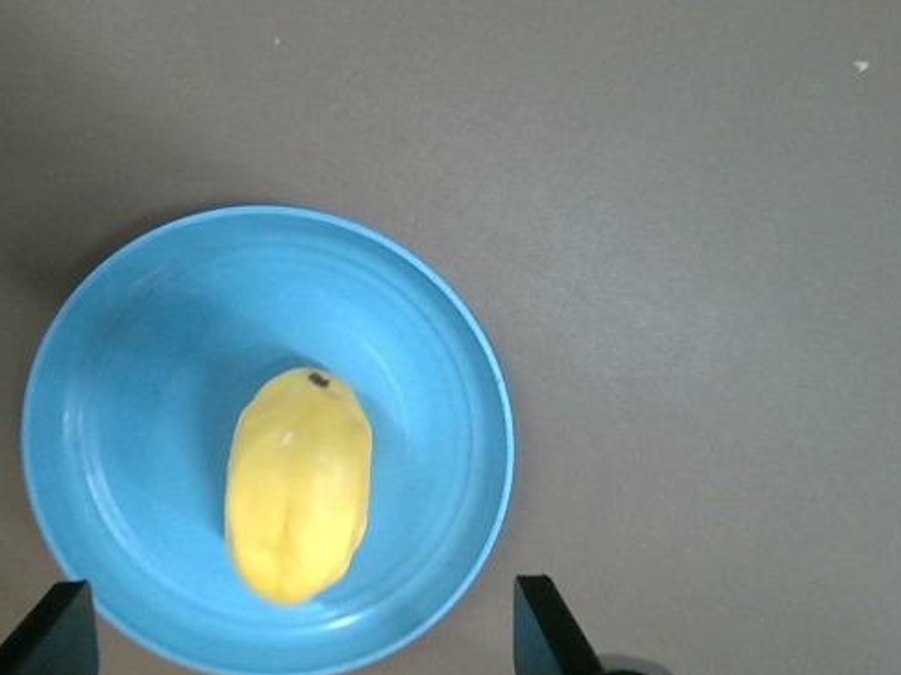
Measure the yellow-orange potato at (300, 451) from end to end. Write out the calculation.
Real size ≈ 8.7 cm
Opposite edges: (289, 603), (307, 368)
Size in pixels = √((307 - 289)² + (603 - 368)²) = 236 px
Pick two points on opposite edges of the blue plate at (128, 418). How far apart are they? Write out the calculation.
Real size ≈ 19.7 cm
Opposite edges: (21, 443), (513, 443)
Size in pixels = 513 - 21 = 492 px
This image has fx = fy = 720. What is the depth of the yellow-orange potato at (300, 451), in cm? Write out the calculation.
Depth = focal length · real size / size in pixels = 720 · 8.7 / 236 = 26.5 cm
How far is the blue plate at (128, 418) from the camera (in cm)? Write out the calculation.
Depth = focal length · real size / size in pixels = 720 · 19.7 / 492 = 28.8 cm
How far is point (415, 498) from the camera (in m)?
0.30
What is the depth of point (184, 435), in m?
0.30
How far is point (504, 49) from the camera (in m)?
0.28
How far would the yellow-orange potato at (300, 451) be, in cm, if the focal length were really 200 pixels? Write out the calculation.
Depth = focal length · real size / size in pixels = 200 · 8.7 / 236 = 7.4 cm
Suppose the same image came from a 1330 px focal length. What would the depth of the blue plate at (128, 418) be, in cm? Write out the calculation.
Depth = focal length · real size / size in pixels = 1330 · 19.7 / 492 = 53.3 cm
